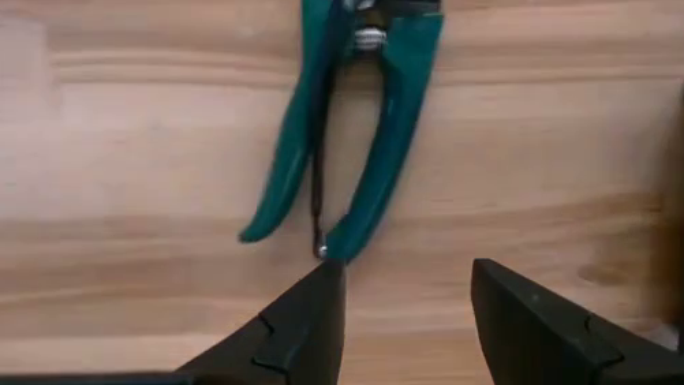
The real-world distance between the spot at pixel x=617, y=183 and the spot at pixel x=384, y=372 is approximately 130 mm.
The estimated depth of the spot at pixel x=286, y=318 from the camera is 73 mm.
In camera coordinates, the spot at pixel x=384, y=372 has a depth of 199 mm.
